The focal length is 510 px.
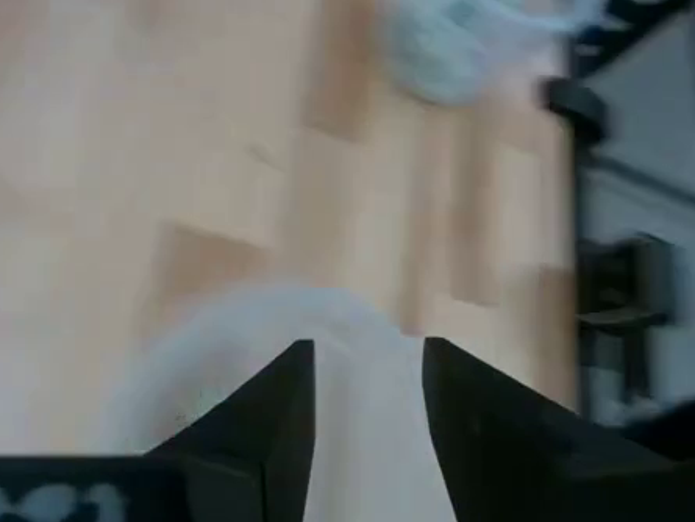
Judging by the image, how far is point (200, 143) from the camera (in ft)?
0.81

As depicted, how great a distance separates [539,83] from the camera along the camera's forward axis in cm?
38.7

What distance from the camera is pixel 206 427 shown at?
66 millimetres

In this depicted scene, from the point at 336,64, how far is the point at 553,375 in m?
0.21

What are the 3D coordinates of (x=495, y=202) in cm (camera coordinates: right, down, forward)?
(8.9, -3.5, 30.8)

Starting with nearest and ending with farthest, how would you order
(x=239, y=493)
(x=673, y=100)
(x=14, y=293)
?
1. (x=239, y=493)
2. (x=14, y=293)
3. (x=673, y=100)

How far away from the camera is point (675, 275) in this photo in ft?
0.93

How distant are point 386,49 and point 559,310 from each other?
0.19m

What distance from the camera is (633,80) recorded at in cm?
175.7

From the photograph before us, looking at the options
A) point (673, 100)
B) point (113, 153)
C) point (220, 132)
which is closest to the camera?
point (113, 153)

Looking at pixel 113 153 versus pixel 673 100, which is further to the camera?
pixel 673 100

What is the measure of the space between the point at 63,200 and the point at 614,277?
289 millimetres

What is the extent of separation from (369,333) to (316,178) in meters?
0.08

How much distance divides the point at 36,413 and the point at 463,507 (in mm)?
170

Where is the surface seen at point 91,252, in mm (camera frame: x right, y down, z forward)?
(-109, -4, 210)

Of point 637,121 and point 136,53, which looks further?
point 637,121

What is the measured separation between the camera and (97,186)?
0.723ft

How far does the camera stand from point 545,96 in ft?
1.26

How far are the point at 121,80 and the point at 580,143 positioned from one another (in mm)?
314

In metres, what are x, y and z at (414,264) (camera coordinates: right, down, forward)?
(0.035, 0.002, 0.270)

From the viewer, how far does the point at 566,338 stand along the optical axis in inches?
11.57

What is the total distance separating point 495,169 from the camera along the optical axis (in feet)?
1.04

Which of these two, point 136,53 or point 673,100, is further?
point 673,100
